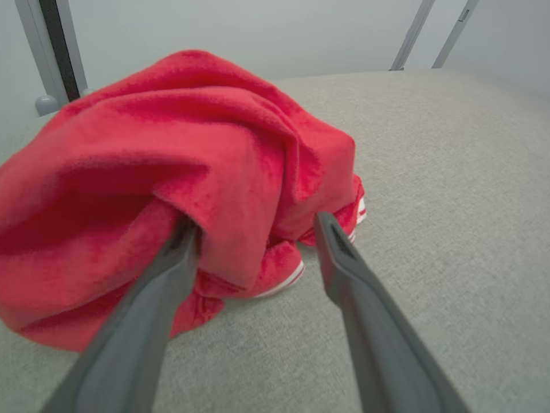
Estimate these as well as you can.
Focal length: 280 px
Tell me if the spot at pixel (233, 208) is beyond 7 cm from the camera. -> yes
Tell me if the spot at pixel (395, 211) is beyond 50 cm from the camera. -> no
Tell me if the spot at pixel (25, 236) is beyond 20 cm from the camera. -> no
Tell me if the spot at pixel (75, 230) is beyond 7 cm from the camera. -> yes
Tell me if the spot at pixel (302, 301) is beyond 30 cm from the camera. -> no
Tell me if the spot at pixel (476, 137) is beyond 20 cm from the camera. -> yes
